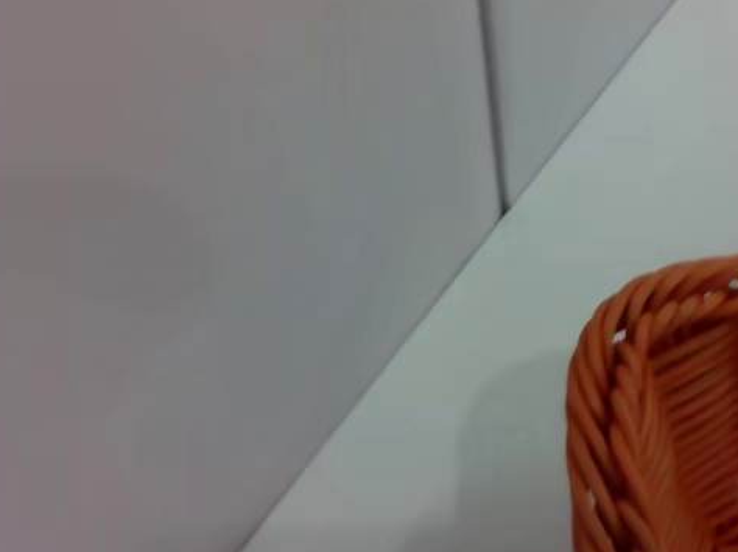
Operator: From where the camera stands, is the point at <654, 148> or the point at <416, 192> closer?
Robot: the point at <416, 192>
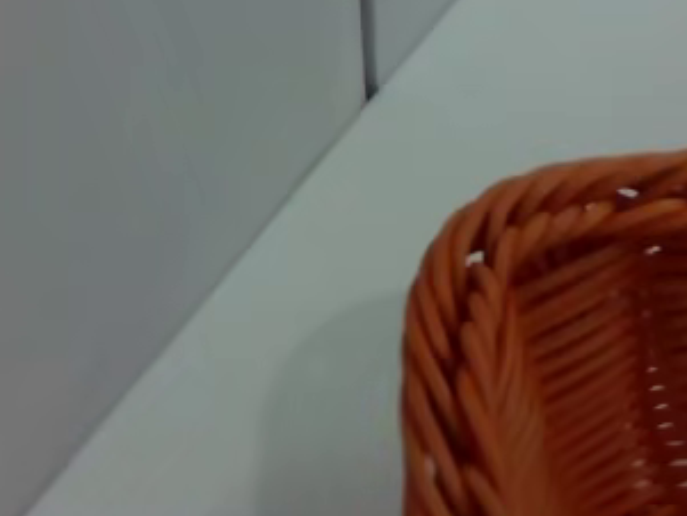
Operator: From where the camera stands, is the point at <370, 172> or the point at <108, 23> closer?
Robot: the point at <108, 23>
